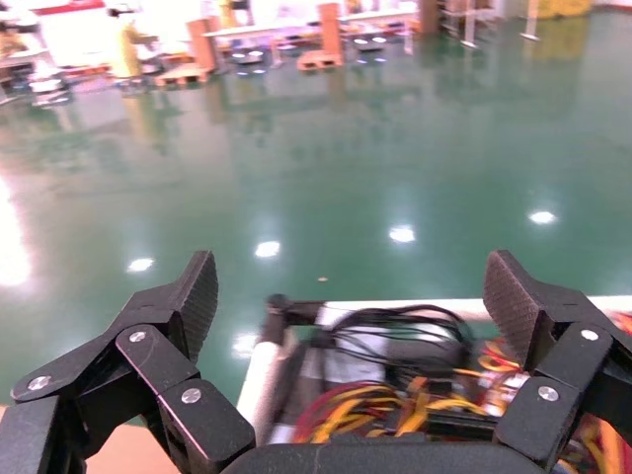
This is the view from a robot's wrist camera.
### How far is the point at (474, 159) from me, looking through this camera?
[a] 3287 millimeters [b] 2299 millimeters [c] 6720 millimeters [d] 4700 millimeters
[a] 3287 millimeters

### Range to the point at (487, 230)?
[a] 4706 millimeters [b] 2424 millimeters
[b] 2424 millimeters

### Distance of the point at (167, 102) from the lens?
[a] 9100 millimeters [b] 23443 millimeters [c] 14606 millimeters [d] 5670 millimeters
[d] 5670 millimeters

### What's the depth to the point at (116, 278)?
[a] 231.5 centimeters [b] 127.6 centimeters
[a] 231.5 centimeters

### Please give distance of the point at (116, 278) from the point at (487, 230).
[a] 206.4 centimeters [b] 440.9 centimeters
[a] 206.4 centimeters

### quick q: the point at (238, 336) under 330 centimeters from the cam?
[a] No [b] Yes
[b] Yes

